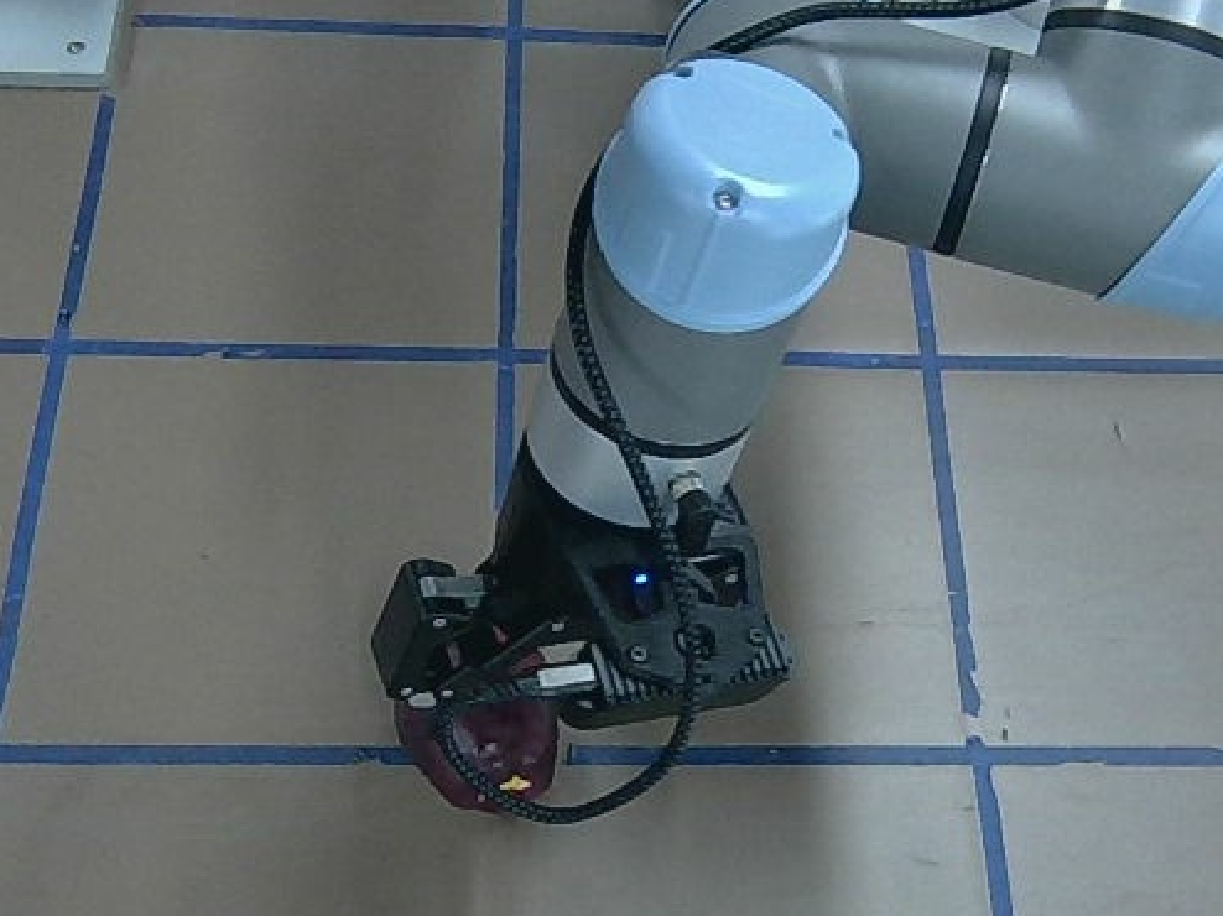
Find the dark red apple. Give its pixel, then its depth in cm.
(513, 743), 78.5 cm
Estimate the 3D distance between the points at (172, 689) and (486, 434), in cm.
21.5
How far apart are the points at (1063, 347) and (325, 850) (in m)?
0.497
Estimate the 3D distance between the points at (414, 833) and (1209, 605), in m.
0.431
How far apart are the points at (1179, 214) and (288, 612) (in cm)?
50.2
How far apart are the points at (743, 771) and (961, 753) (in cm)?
11.0
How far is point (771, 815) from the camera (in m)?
0.843
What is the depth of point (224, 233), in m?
1.003
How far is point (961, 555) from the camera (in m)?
0.923
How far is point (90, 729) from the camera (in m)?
0.846
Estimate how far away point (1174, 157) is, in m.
0.576
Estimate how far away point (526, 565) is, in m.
0.640
